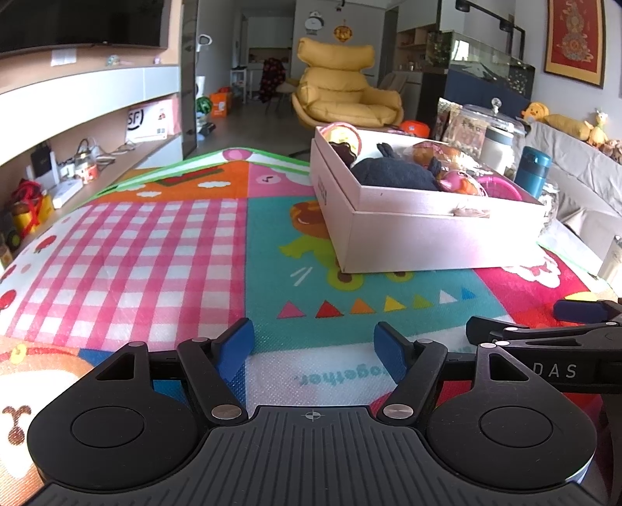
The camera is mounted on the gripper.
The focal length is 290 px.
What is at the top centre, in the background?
It is a yellow padded armchair.
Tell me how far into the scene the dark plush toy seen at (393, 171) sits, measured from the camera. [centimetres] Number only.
21.9
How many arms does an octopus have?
An octopus has eight arms.
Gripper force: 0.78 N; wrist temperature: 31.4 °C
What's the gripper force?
The gripper force is 0.78 N.
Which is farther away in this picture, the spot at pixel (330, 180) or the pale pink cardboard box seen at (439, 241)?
spot at pixel (330, 180)
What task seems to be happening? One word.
Tidying
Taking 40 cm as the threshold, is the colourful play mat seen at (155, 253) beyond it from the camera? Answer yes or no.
no
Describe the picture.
A black gripper faces a colourful mat with a pale box full of assorted items on it, in a living room with a yellow armchair behind.
